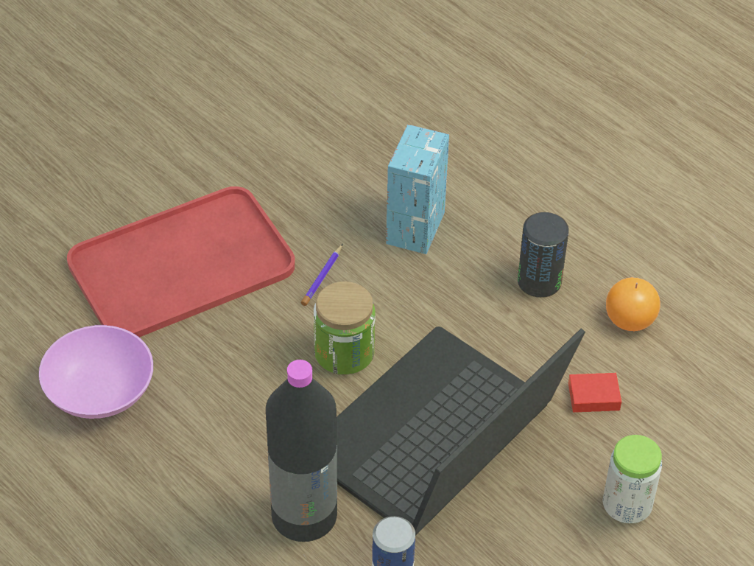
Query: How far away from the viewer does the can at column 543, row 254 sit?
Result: 2.56 metres
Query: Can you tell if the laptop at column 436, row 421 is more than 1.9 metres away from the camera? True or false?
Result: True
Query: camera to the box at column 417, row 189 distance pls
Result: 2.59 metres
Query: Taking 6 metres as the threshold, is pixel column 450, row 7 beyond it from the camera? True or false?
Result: False
